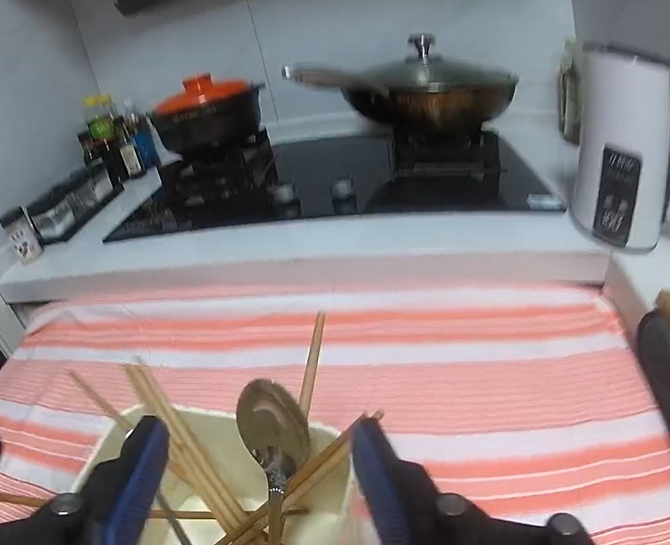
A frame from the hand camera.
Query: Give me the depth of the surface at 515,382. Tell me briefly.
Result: It's about 14.3 inches away.
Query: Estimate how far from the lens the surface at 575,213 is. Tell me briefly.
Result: Close to 19.2 inches.
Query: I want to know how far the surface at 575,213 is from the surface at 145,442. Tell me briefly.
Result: Approximately 22.2 inches.
